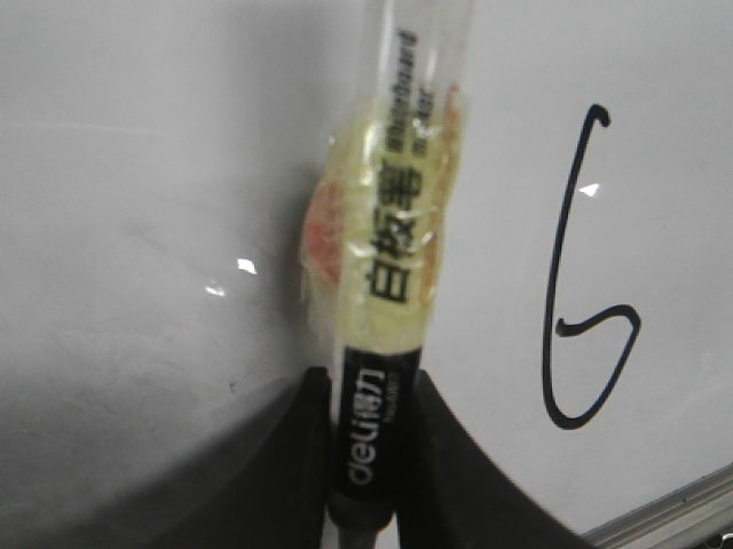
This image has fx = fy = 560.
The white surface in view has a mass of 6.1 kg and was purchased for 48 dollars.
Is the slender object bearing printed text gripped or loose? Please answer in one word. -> Gripped
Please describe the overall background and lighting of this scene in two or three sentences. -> The background is a pale, glossy surface with several small bright reflections. It is darker towards the lower left, and a grey strip resembling an edge or frame crosses the lower right corner.
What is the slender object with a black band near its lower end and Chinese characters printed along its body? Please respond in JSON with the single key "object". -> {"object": "whiteboard marker"}
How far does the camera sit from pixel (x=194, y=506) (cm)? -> 11.3
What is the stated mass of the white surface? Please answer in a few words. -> 6.1 kg
